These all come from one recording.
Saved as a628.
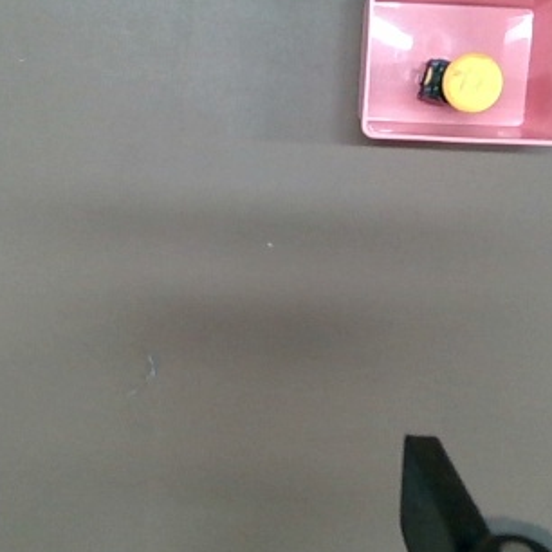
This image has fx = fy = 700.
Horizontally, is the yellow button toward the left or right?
right
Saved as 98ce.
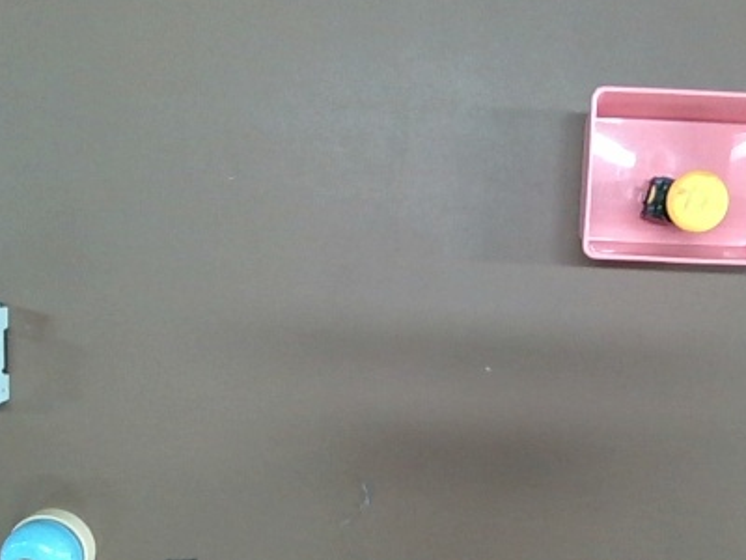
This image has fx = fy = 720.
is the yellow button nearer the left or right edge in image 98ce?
right
